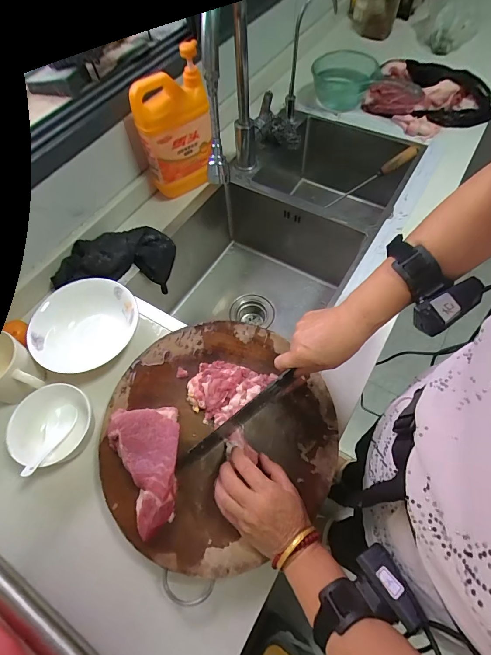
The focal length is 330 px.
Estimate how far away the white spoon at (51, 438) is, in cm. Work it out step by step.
Edges: (69, 404), (27, 477)
Physical span parallel to the image plane ≈ 12.1 cm
Span in pixels = √((69 - 27)² + (477 - 404)²) = 84 px
Distance = focal length × physical span / span in pixels = 330 × 12.1 / 84 = 47.5 cm
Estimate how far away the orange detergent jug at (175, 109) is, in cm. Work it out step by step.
Edges: (179, 44), (206, 182)
Physical span parallel to the image plane ≈ 28.6 cm
Span in pixels = √((206 - 179)² + (182 - 44)²) = 141 px
Distance = focal length × physical span / span in pixels = 330 × 28.6 / 141 = 66.9 cm
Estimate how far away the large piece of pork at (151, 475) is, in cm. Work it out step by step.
Edges: (143, 408), (143, 541)
Physical span parallel to the image plane ≈ 17.4 cm
Span in pixels = 541 - 408 = 133 px
Distance = focal length × physical span / span in pixels = 330 × 17.4 / 133 = 43.2 cm
